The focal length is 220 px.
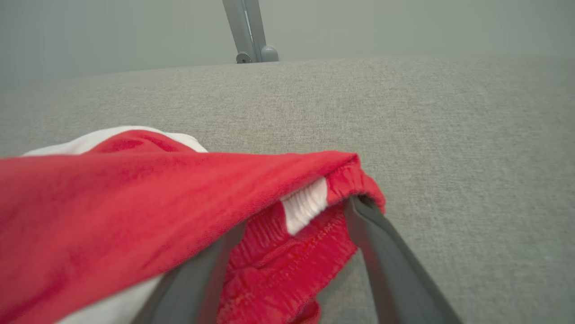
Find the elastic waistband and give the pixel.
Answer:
(314, 203)

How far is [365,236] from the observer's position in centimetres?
7.6

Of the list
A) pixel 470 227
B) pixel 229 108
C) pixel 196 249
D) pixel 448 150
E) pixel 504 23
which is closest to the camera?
pixel 196 249

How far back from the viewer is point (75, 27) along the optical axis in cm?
50.2

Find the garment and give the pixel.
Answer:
(157, 207)

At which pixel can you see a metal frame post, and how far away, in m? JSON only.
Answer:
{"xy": [249, 32], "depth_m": 0.495}

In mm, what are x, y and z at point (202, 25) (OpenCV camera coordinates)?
(-186, -298, 482)

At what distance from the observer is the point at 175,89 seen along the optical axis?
0.728 feet

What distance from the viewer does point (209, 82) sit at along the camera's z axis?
0.226m

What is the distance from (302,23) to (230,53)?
183 millimetres

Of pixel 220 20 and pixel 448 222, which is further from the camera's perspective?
pixel 220 20

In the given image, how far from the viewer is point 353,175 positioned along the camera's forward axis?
9.7 cm

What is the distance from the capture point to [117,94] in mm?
227

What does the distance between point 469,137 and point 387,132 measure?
0.172 ft

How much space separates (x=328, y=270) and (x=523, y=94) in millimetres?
211

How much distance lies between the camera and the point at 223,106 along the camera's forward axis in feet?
0.626

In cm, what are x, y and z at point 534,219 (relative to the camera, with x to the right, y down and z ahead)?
(12.8, 3.0, 10.9)

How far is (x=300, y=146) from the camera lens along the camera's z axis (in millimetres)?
151

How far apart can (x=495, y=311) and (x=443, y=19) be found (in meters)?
0.539

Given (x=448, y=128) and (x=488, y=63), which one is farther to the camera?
(x=488, y=63)
